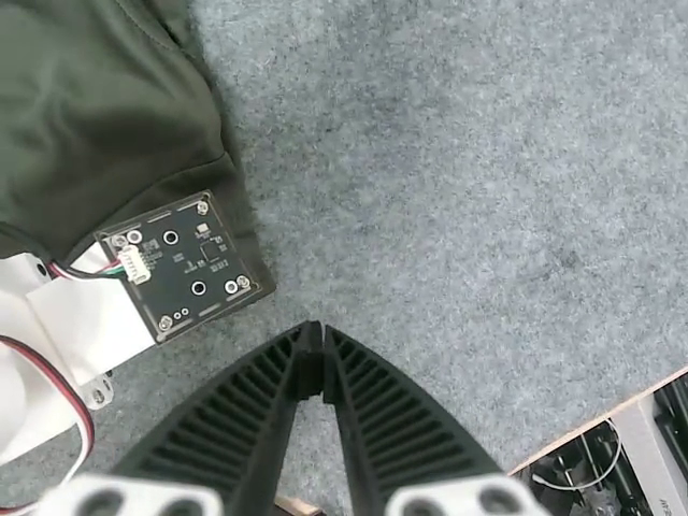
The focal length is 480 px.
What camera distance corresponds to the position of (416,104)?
29.3 cm

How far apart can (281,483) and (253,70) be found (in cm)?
23.4

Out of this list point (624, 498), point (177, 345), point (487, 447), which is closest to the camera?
point (177, 345)

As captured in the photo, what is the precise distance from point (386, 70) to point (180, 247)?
190 mm

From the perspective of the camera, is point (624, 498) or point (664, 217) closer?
point (664, 217)

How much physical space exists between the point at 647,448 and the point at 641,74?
93.0 centimetres

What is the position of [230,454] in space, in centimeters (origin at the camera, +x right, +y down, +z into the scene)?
(-2.2, 3.5, 8.6)

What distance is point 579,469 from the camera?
1.07m

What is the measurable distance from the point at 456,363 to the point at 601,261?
0.12 m

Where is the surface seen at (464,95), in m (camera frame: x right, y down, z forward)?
(0.068, -0.100, 0.299)

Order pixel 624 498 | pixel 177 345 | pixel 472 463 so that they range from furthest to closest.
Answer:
pixel 624 498 → pixel 177 345 → pixel 472 463

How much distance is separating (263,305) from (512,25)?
0.757 ft

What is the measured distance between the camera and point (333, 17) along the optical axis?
0.928 ft

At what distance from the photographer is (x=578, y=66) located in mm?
313

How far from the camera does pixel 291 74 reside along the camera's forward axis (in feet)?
0.92

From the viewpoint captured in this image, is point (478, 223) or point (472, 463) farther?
point (478, 223)

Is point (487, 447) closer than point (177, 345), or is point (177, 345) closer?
point (177, 345)

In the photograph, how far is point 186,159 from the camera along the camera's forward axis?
0.27m

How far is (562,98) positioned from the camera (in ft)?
1.02

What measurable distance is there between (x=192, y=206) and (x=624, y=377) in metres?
0.29

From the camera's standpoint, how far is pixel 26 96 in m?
0.25

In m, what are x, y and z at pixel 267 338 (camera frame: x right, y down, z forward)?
(-0.050, 0.045, 0.275)

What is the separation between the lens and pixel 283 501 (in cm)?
27.6
